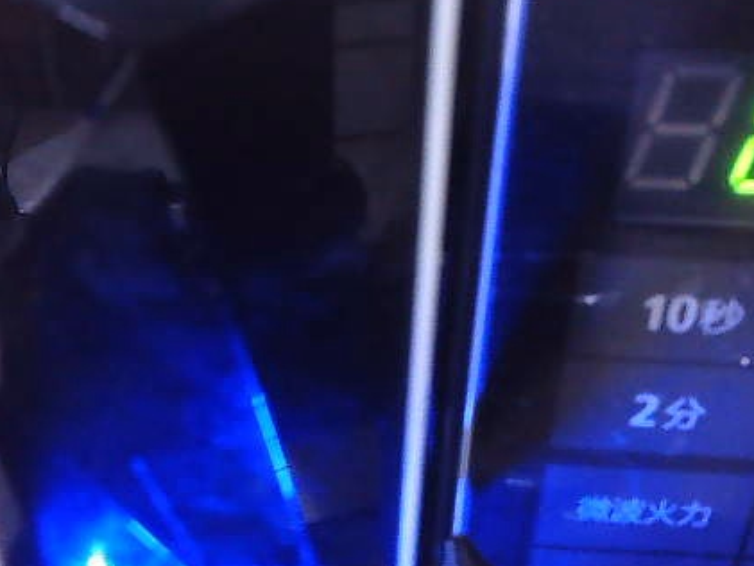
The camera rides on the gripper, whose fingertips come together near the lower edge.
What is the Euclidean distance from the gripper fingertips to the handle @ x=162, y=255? 0.05 m
